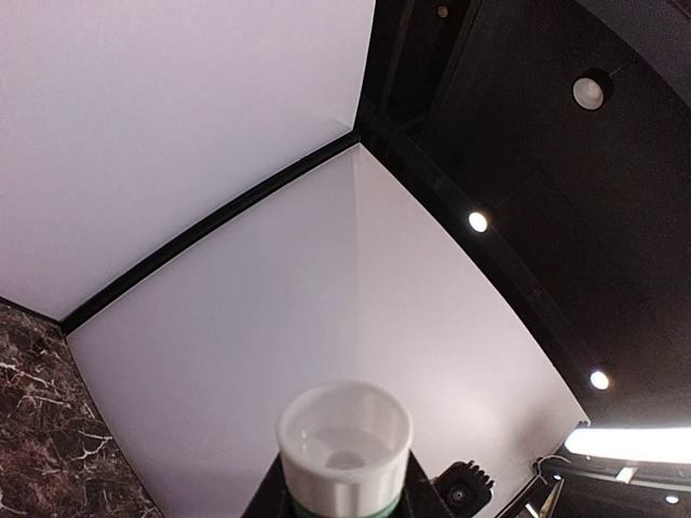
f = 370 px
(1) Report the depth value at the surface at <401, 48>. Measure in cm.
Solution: Roughly 248.8 centimetres.
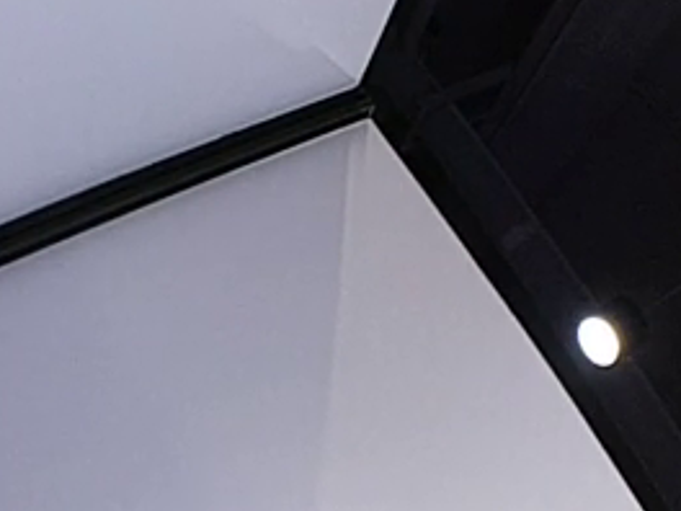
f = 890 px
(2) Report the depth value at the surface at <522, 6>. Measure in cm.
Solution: Roughly 328.3 centimetres.
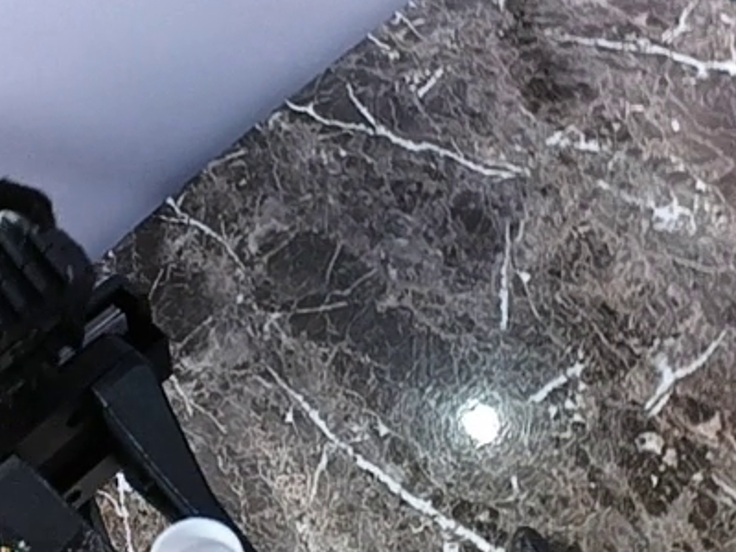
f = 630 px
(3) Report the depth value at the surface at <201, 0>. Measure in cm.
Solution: Roughly 57.0 centimetres.
